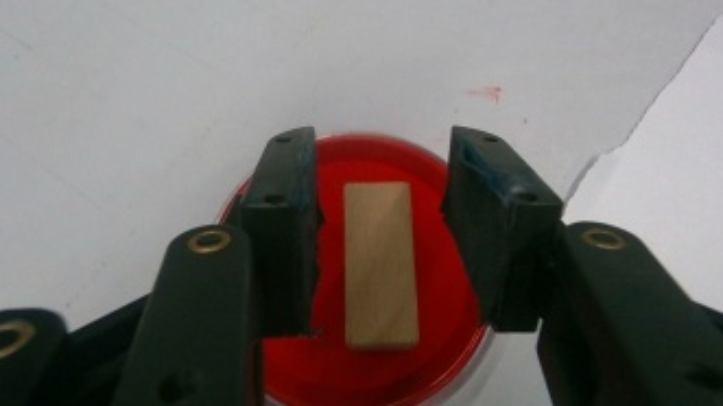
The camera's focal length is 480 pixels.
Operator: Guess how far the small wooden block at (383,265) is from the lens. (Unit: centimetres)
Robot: Estimated at 9.9 centimetres.
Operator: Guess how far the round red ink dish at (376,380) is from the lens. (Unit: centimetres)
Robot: Estimated at 11.5 centimetres.
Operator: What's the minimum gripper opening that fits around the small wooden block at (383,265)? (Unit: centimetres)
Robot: Approximately 1.4 centimetres.
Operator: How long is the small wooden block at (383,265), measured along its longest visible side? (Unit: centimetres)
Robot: I'd guess 3.6 centimetres.
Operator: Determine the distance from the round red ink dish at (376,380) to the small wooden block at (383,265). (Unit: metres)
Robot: The distance is about 0.034 metres.
